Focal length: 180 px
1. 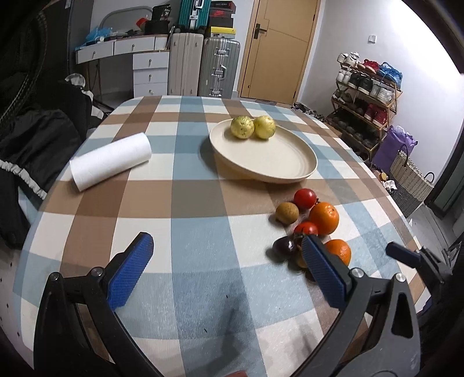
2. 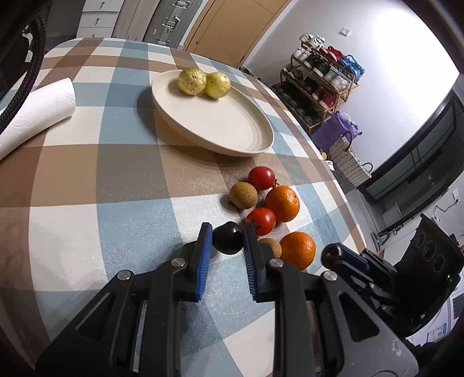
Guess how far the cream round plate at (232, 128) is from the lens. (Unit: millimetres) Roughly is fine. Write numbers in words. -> two hundred sixty-one millimetres
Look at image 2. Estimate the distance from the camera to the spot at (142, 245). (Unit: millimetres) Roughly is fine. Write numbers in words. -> one hundred fourteen millimetres
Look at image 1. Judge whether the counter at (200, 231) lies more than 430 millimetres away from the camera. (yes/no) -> no
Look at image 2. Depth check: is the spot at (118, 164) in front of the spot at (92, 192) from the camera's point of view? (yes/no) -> no
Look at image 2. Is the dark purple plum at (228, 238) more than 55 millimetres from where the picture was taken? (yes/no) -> yes
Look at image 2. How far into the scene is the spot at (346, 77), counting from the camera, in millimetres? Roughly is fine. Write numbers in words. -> one thousand fifty-two millimetres
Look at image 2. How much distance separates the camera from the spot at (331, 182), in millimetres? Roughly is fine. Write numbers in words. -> three hundred sixty-eight millimetres
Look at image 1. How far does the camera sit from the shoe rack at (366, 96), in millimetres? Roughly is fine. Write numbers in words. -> one thousand thirty-three millimetres
